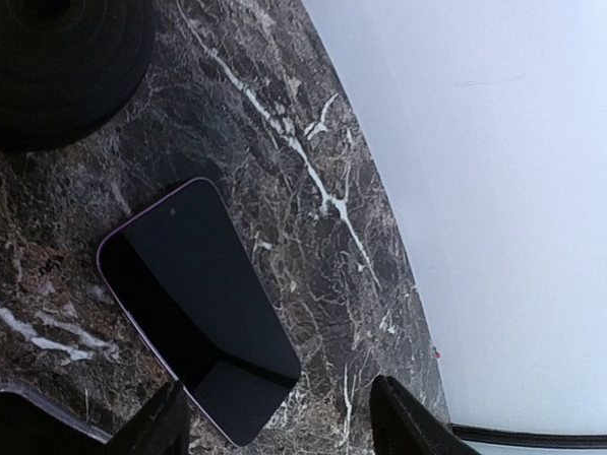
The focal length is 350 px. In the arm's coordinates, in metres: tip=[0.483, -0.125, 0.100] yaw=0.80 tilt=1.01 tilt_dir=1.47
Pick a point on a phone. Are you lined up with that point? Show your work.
Phone: pixel (178, 272)
Spot straight below the gripper: (145, 350)
Gap right in the picture: about 0.017 m
Gap up in the picture: about 0.035 m
Picture right, in the arm's axes = (cos(yaw), sin(yaw)) = (cos(0.80), sin(0.80)) = (0.697, 0.717)
Picture up, in the arm's axes = (-sin(yaw), cos(yaw)) = (-0.717, 0.697)
Move = gap right * picture right + gap up * picture up = 0.017 * (0.697, 0.717) + 0.035 * (-0.717, 0.697) = (-0.013, 0.037) m
Target = tip + move = (0.483, -0.125) + (-0.013, 0.037) = (0.470, -0.088) m
Length of the move = sqrt((-0.013)^2 + 0.037^2) = 0.039 m
Lined up (within 0.02 m)? 0.039 >= 0.02, so no
